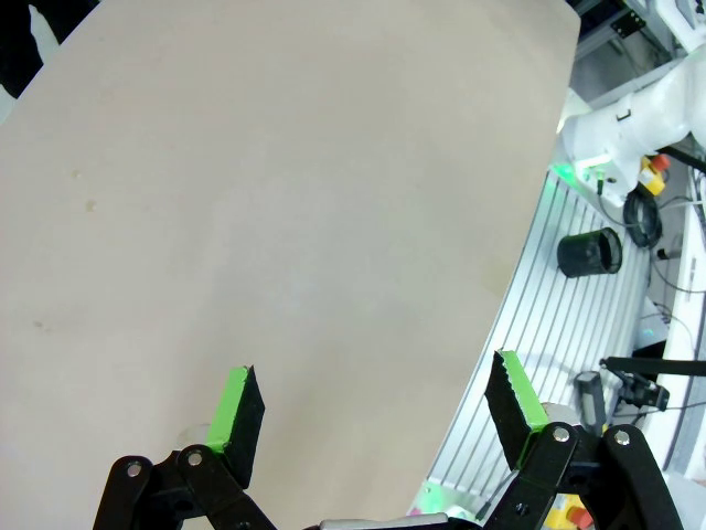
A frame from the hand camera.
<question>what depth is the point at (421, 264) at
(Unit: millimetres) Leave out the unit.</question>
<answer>429</answer>
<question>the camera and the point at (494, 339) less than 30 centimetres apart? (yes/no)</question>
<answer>no</answer>
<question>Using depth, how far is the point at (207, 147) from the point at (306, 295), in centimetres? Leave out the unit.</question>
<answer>17.9</answer>
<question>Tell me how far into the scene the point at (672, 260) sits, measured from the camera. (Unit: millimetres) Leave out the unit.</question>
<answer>1006</answer>
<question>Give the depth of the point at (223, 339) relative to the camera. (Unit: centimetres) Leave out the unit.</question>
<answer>35.9</answer>
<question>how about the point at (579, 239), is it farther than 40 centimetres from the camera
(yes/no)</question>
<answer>yes</answer>
